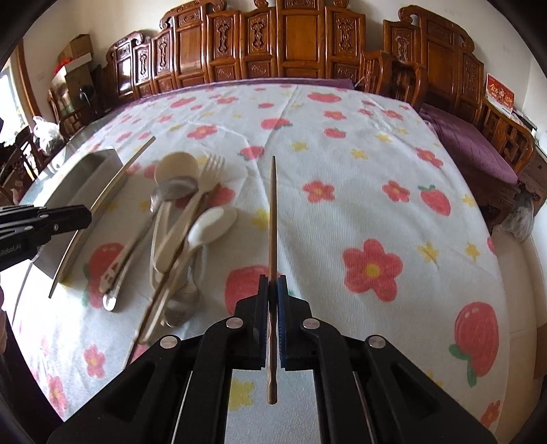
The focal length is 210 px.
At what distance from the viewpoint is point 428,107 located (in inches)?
26.84

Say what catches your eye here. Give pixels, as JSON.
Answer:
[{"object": "brown chopstick", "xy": [272, 219]}]

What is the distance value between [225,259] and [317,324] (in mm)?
114

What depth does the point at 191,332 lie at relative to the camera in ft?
0.452

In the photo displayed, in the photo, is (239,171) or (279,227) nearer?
(279,227)

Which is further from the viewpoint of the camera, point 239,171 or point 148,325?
point 239,171

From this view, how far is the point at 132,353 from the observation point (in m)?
0.123

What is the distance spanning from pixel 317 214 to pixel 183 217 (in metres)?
0.127

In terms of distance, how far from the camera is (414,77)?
0.446 meters

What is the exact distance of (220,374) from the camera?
54 millimetres

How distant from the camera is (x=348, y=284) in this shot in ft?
0.505

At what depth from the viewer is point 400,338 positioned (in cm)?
12.2

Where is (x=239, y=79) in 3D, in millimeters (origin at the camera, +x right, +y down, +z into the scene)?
(-196, -913, 1023)

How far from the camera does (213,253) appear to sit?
180mm

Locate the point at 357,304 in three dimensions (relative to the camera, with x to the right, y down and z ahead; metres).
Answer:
(0.065, 0.056, 0.144)

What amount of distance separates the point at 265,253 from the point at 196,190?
10.9 cm

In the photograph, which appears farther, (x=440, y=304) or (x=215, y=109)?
(x=215, y=109)

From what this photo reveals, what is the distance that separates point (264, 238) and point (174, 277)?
0.084 meters
